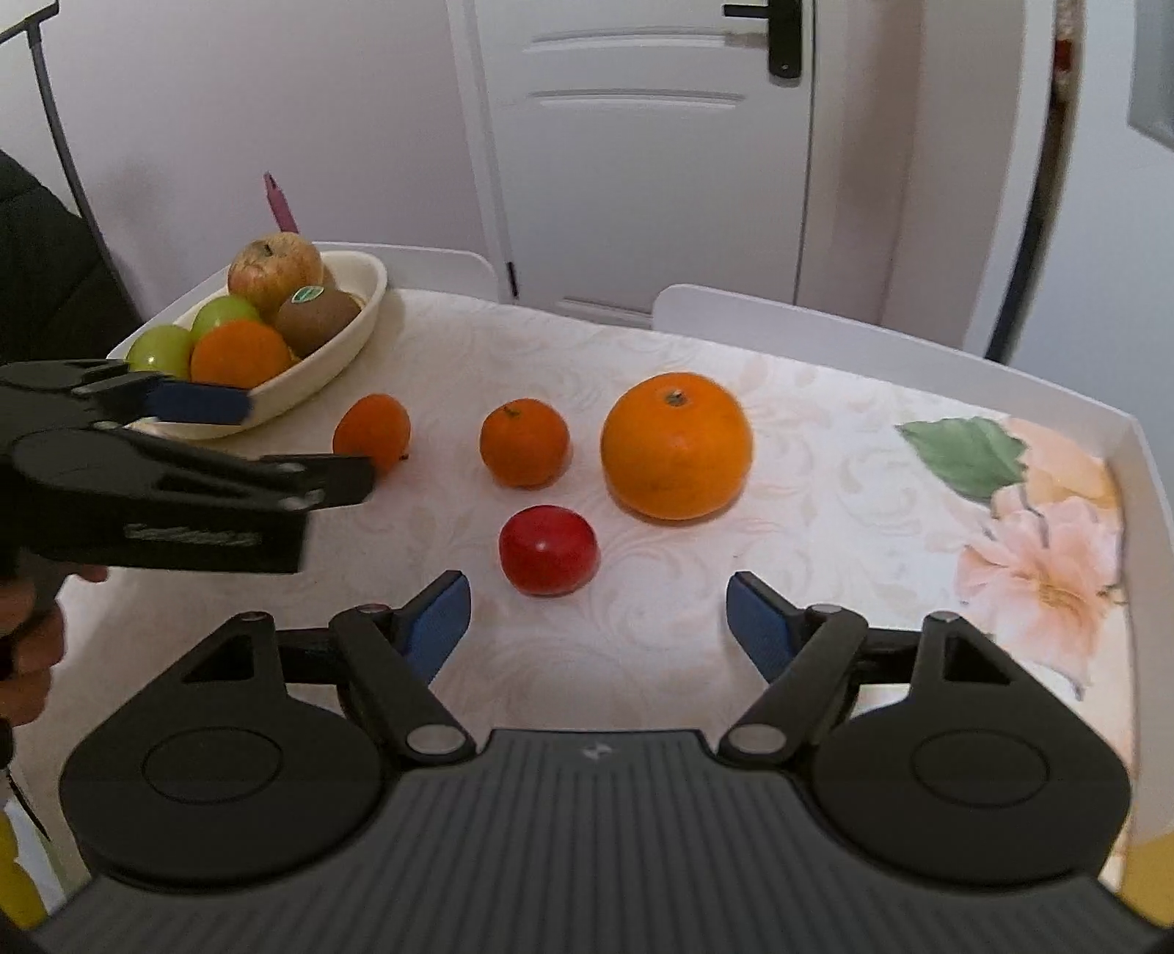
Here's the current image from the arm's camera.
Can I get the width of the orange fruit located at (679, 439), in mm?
56 mm wide.
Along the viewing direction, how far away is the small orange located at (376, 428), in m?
About 0.221 m.
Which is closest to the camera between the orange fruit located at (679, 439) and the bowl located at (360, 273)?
The orange fruit is closest.
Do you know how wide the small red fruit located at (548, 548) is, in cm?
3.4 cm wide.
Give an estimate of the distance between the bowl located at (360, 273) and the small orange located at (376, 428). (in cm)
The distance is about 19.1 cm.
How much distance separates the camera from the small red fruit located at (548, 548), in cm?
About 17.7 cm.
